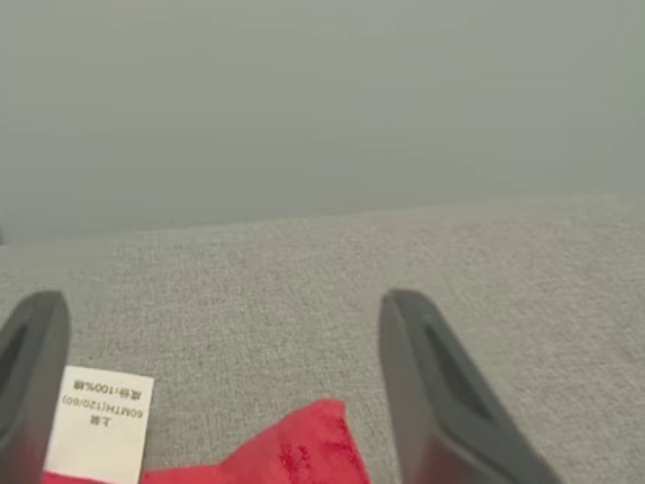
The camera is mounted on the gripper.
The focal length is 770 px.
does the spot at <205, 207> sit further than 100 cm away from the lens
no
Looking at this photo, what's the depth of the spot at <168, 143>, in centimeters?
61.0 cm, roughly.
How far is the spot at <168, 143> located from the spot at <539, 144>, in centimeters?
Approximately 30.6 cm.
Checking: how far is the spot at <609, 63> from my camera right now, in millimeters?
I'd estimate 645 mm.
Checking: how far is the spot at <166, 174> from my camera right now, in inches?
I'd estimate 24.5 in.
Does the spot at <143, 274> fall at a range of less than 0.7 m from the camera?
yes
